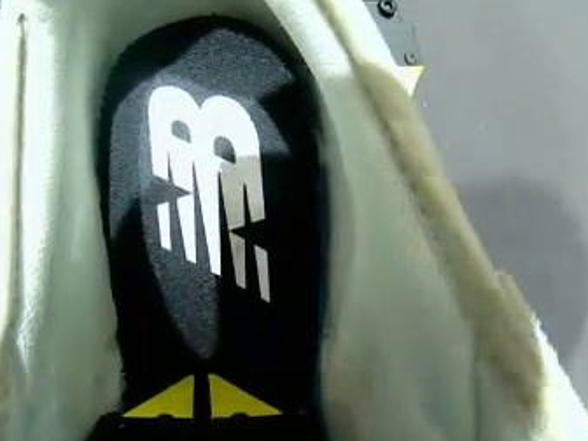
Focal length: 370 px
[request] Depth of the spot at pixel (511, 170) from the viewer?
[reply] 14.5 cm
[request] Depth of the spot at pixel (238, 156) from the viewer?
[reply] 9.5 cm
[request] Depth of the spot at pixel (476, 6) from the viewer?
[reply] 15.5 cm
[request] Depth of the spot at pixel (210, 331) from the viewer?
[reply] 9.6 cm
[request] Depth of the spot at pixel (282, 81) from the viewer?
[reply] 9.6 cm
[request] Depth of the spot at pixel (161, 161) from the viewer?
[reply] 9.2 cm
